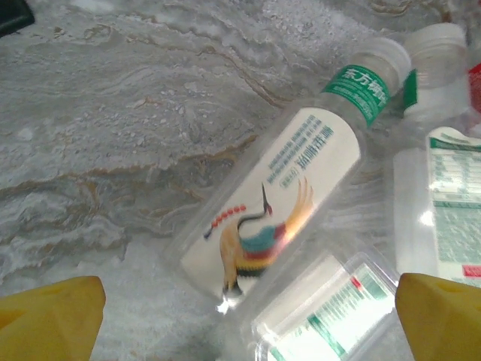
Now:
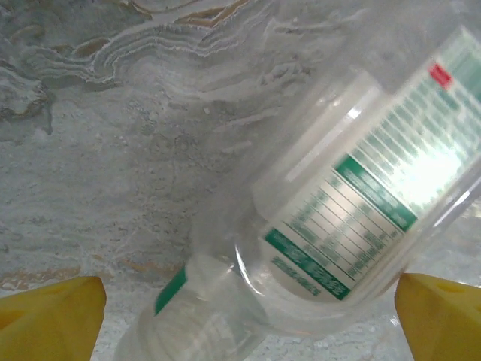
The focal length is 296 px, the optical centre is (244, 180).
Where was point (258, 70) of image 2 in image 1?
hidden
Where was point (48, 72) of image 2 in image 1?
[131, 223]
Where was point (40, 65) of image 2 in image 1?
[127, 218]
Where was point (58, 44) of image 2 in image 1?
[142, 208]
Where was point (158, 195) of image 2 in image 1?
[186, 310]
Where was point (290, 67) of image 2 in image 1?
hidden
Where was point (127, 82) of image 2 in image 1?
[179, 235]
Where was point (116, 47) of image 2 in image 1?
[177, 214]
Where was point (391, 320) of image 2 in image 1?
out of view
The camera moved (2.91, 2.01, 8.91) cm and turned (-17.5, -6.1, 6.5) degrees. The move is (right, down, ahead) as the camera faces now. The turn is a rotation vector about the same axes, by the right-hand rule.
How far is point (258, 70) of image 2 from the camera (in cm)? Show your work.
Match in image 1: hidden, so can't triangulate
Estimated depth ≈ 12.7 cm
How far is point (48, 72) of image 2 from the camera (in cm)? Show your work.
Match in image 1: (131, 223)
Lens distortion: small
Without the rotation = (131, 223) rotated by (17.5, 6.1, -6.5) degrees = (167, 142)
Parallax in x = 167 - 48 = 119 px
Pixels from centre = 167 - 244 = -77 px
Depth = (focal length · move right - pixels from centre · move ahead) / parallax = (296 · 2.91 - (-77) · 8.91) / 119 = (861.36 - (-686.07)) / 119 = 1547.43 / 119 = 13.0 cm
